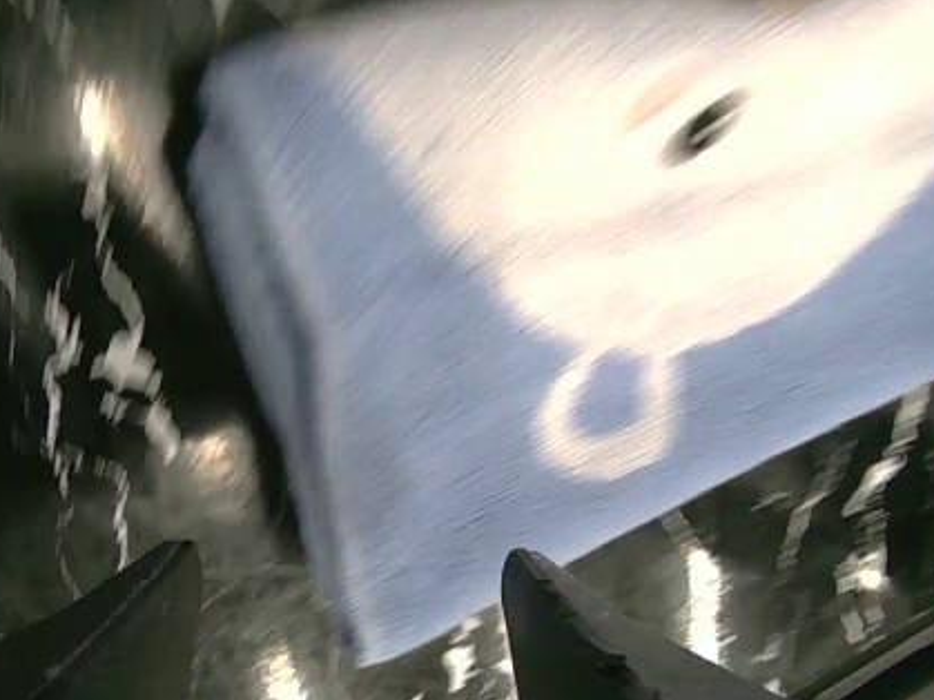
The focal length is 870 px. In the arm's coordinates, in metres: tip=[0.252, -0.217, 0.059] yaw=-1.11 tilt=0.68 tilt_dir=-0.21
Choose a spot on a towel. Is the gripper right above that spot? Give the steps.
Towel: at (573, 244)
Where the gripper would land: (299, 525)
Gap right in the image: about 0.057 m
Gap up in the image: about 0.052 m
Image right, in the arm's axes = (cos(yaw), sin(yaw)) = (cos(-1.11), sin(-1.11)) = (0.445, -0.896)
Image up, in the arm's axes = (-sin(yaw), cos(yaw)) = (0.896, 0.445)
Move = gap right * image right + gap up * image up = 0.057 * (0.445, -0.896) + 0.052 * (0.896, 0.445) = (0.072, -0.028) m
Target = tip + move = (0.252, -0.217) + (0.072, -0.028) = (0.324, -0.245) m
Distance to move = sqrt(0.072^2 + (-0.028)^2) = 0.077 m
Lined up (within 0.02 m)? 0.077 >= 0.02, so no
